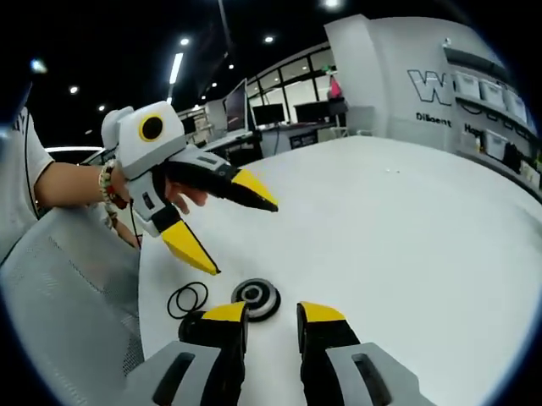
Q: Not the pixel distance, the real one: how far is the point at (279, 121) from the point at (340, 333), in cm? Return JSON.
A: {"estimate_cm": 293.2}
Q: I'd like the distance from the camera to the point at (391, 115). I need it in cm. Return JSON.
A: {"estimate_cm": 151.4}
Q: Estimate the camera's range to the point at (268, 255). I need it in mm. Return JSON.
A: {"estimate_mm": 216}
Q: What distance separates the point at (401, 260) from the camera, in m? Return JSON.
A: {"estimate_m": 0.160}
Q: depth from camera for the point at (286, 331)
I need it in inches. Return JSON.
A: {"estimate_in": 5.0}
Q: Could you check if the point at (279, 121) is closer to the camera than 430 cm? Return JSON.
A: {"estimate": true}
